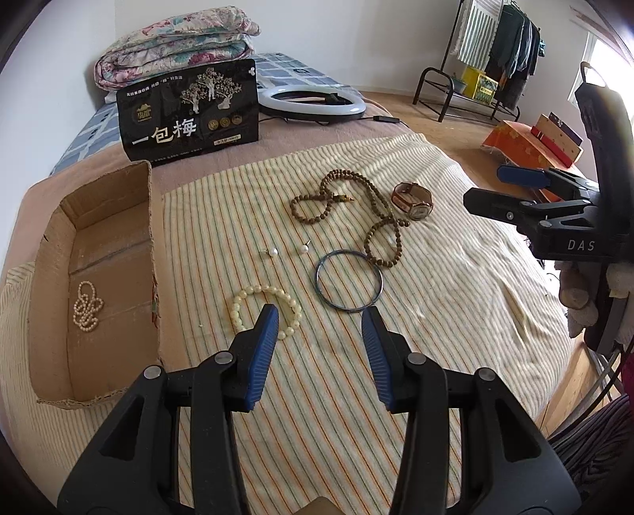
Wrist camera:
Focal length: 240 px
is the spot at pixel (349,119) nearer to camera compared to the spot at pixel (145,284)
No.
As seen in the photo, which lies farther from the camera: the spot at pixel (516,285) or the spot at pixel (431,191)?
The spot at pixel (431,191).
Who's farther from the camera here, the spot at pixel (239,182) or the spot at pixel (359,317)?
The spot at pixel (239,182).
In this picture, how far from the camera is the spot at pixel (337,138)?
41.8 centimeters.
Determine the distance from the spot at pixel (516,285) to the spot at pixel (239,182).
41.8 centimeters.
